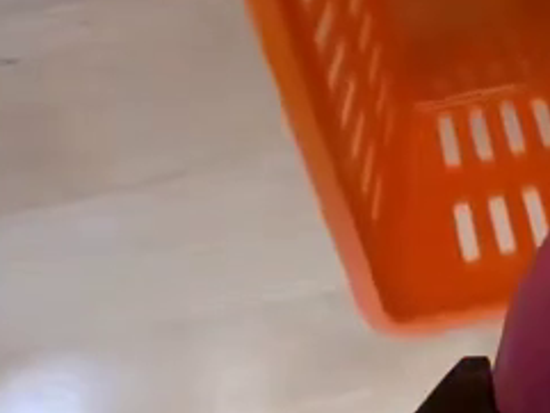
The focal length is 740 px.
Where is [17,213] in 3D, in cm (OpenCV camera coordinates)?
(-6.0, 0.2, 19.8)

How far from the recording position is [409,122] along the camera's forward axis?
178 mm

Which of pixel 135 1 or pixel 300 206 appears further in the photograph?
pixel 300 206

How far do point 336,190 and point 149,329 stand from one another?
12.0 centimetres

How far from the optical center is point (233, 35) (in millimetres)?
164

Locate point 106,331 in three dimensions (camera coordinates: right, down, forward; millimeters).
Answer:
(-46, 36, 225)

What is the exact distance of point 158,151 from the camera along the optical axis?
7.26 inches

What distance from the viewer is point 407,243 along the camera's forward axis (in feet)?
0.541

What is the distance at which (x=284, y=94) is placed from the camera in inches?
4.27

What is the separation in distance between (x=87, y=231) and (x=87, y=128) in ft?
0.102

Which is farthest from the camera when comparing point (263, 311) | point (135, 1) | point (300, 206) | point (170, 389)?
point (170, 389)

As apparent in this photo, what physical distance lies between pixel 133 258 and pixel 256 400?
0.068m

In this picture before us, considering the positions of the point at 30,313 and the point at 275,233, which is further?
the point at 30,313

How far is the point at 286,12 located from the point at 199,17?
62mm

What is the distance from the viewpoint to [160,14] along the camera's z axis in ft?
0.534

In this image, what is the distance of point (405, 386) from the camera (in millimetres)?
237

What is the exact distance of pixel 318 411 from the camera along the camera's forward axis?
24.6 centimetres
